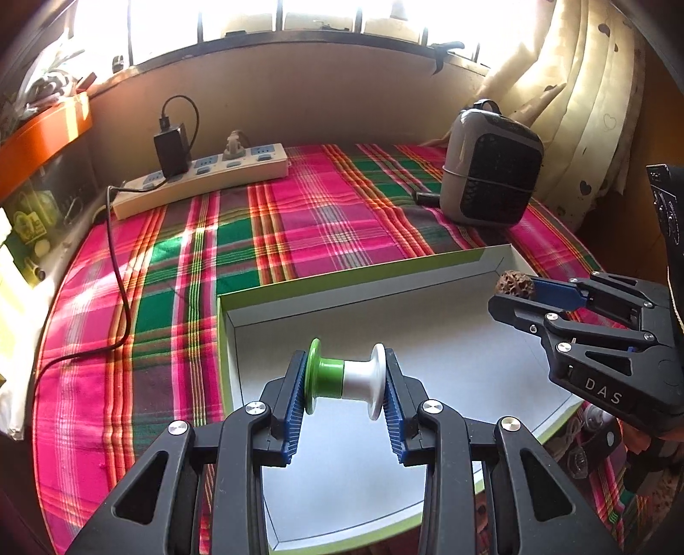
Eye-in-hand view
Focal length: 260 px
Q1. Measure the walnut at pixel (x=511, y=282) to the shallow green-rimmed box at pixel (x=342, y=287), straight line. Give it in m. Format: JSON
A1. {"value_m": 0.114}

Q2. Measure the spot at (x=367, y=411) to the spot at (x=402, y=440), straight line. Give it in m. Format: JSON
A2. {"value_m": 0.082}

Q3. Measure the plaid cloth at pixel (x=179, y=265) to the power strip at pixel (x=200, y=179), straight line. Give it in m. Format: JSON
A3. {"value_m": 0.137}

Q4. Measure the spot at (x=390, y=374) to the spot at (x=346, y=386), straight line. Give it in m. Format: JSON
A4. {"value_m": 0.017}

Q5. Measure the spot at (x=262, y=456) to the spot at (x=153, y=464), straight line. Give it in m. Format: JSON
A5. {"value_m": 0.032}

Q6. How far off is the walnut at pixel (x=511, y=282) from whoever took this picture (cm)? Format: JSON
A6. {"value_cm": 14.5}

